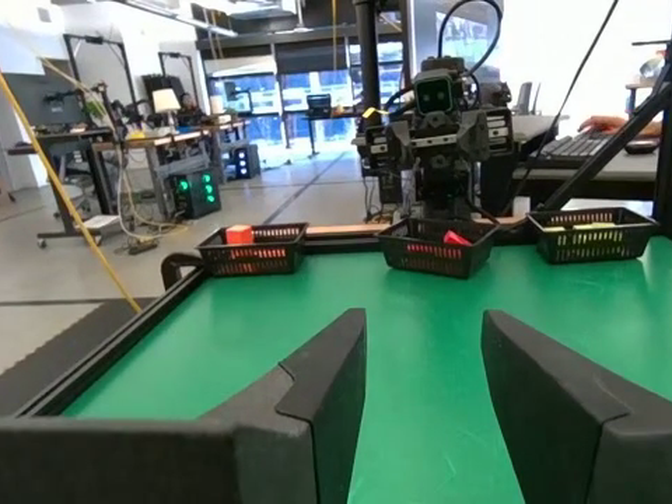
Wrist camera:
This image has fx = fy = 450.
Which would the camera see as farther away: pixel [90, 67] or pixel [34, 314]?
The more distant is pixel [90, 67].
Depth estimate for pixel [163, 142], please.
Its depth is about 4.384 metres.
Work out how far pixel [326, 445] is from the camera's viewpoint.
Estimated at 0.068 metres.
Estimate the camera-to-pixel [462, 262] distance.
Somewhere near 0.590 metres.
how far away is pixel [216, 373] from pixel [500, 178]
Just about 0.799 metres.
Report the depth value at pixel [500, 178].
It's 1.013 metres away.
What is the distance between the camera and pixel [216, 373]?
Looks like 0.457 metres.
